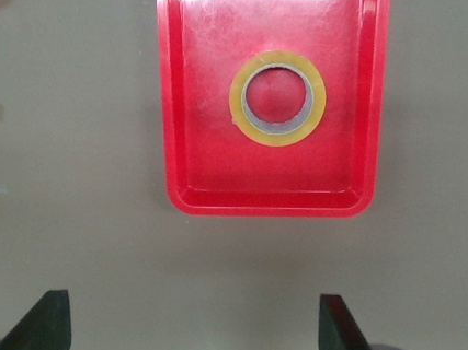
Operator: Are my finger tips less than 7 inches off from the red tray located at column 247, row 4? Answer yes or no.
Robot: no
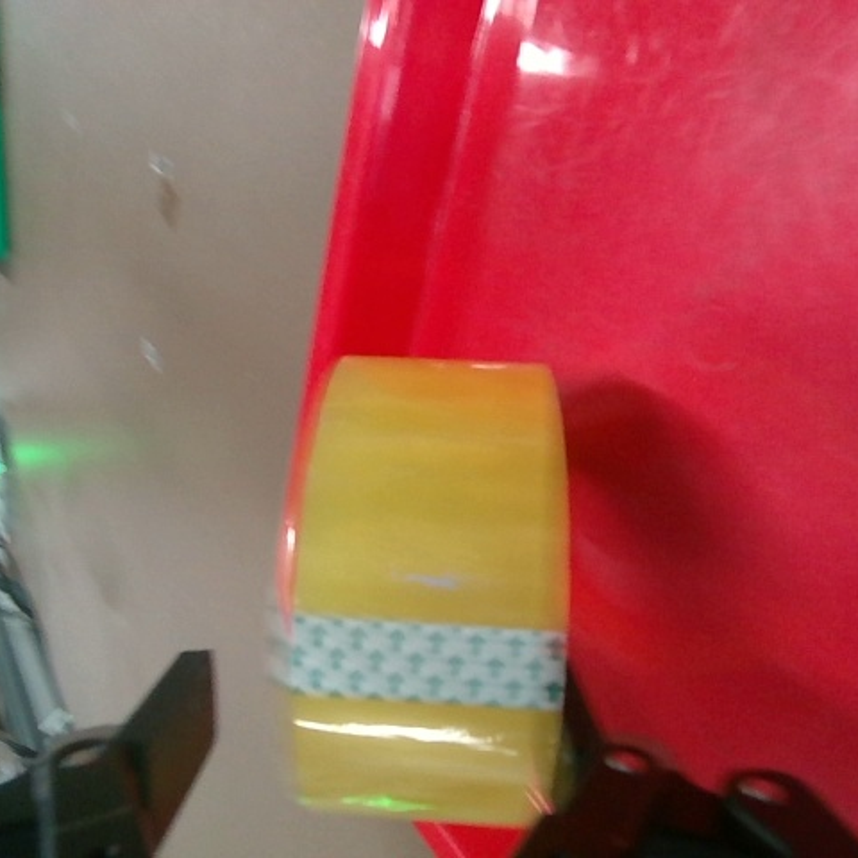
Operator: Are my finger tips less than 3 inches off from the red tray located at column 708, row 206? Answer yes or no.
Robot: no
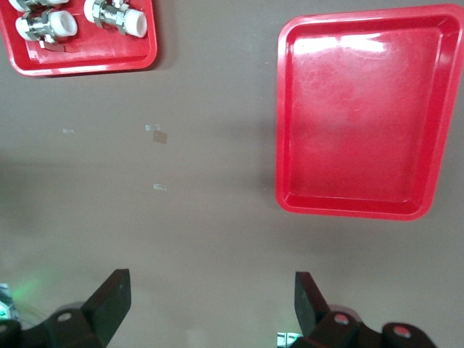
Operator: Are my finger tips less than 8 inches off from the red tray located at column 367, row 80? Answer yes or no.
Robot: no
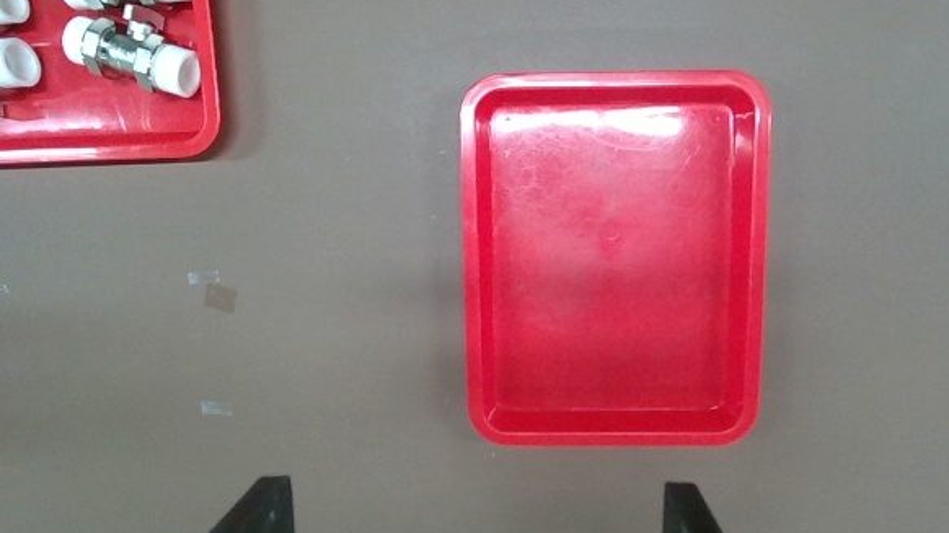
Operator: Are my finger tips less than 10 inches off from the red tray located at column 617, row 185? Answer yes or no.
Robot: no
